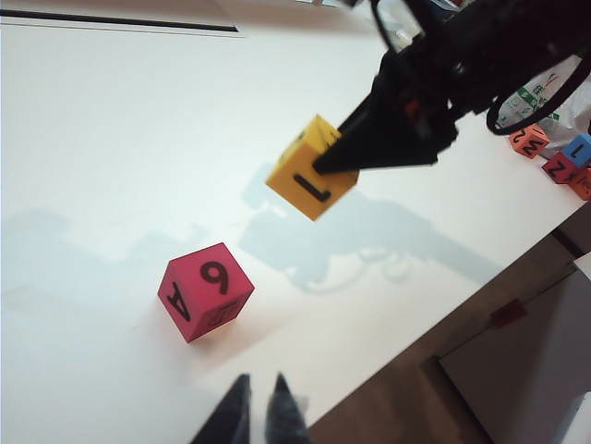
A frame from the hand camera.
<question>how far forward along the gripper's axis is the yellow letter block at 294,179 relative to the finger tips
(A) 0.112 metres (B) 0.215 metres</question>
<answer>B</answer>
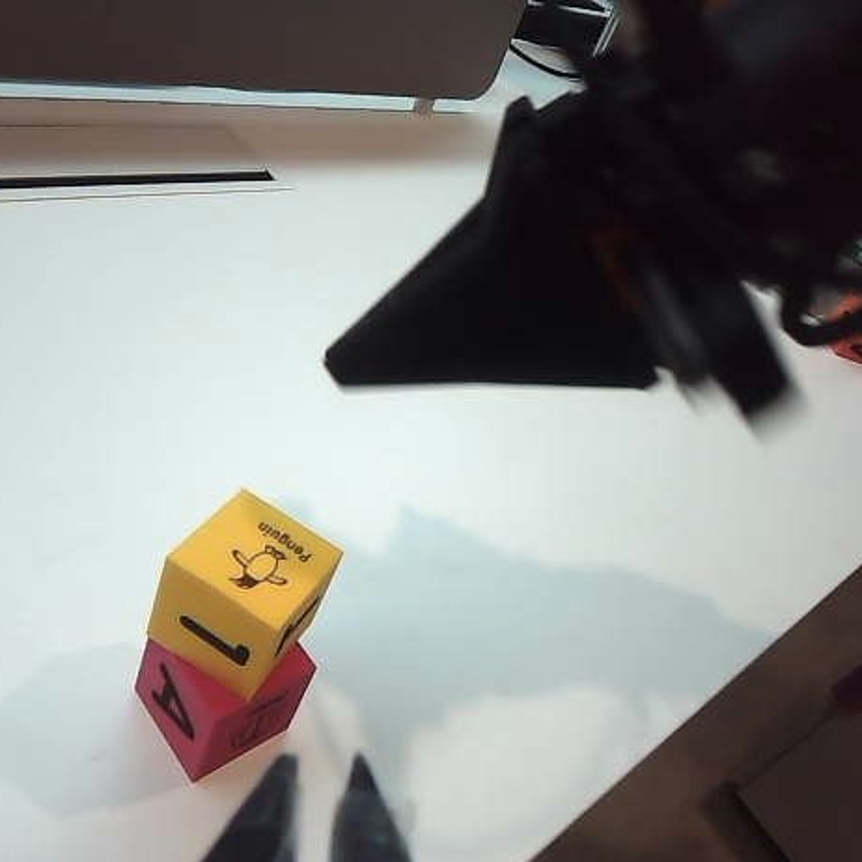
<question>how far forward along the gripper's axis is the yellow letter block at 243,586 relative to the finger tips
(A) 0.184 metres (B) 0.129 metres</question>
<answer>A</answer>
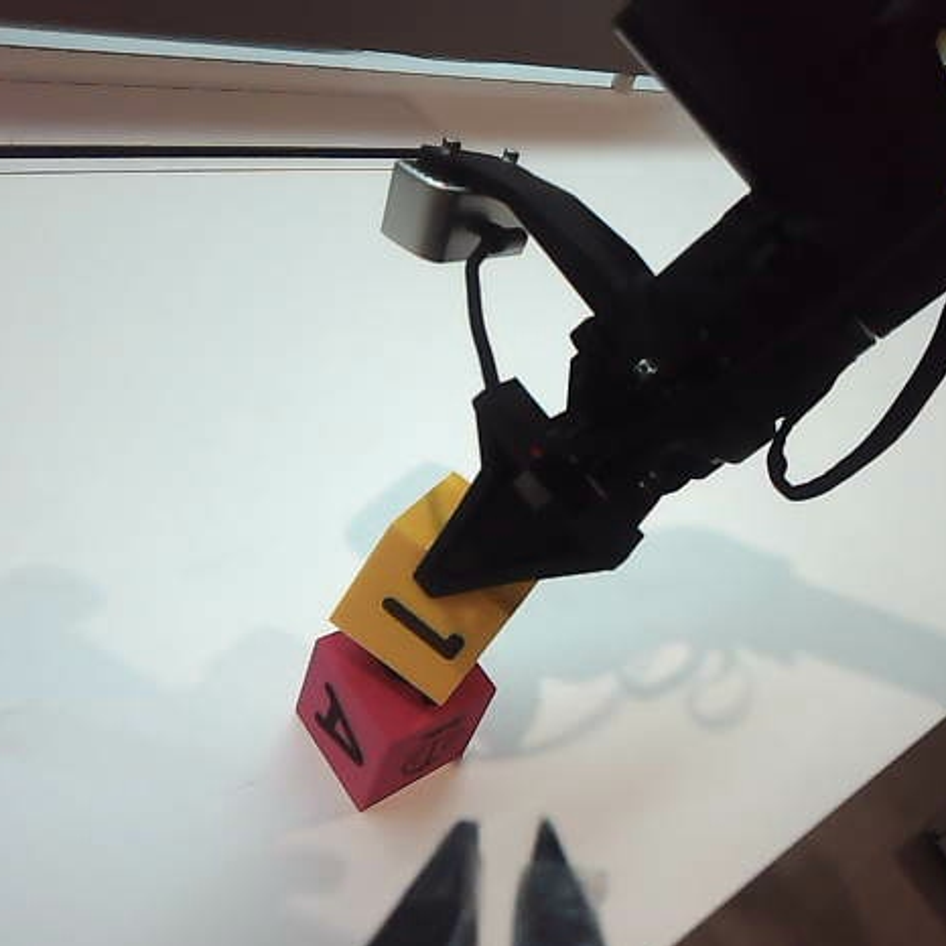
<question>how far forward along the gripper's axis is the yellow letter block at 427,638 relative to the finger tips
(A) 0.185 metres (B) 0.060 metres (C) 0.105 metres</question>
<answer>A</answer>
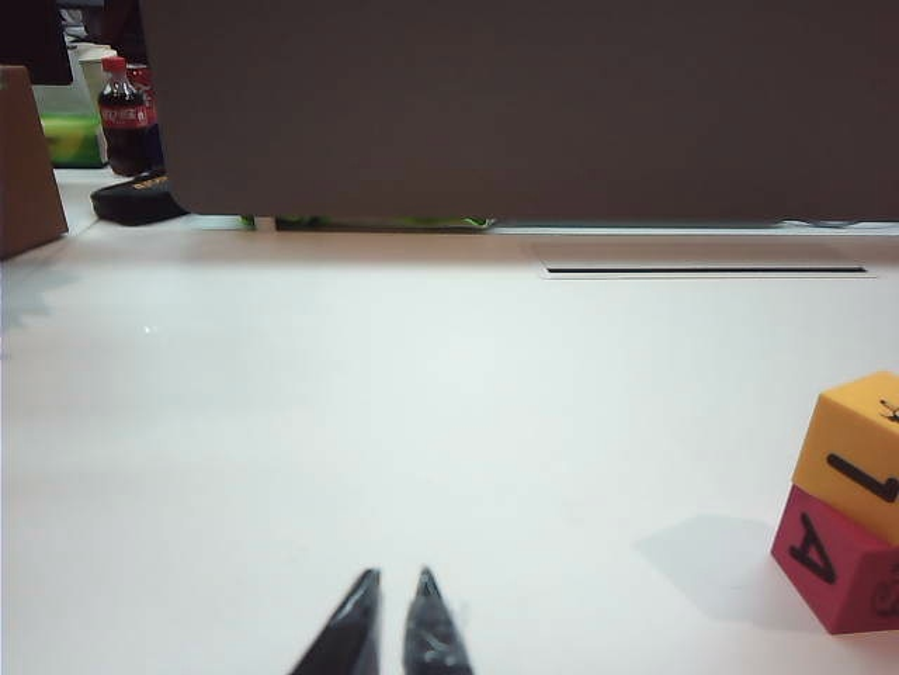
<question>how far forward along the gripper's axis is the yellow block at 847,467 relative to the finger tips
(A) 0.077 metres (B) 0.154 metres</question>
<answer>B</answer>
